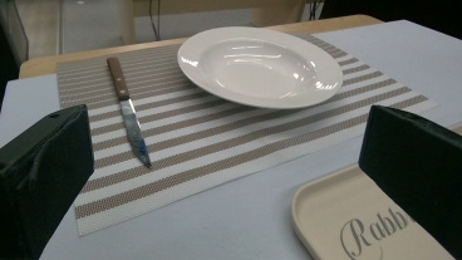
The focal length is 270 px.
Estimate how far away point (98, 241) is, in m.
0.20
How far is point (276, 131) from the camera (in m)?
0.30
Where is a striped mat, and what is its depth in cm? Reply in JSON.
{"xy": [232, 141], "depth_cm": 28.6}
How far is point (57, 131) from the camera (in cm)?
7.1
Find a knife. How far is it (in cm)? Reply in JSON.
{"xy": [127, 109], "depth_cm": 31.2}
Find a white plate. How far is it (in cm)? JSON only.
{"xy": [257, 65], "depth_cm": 40.0}
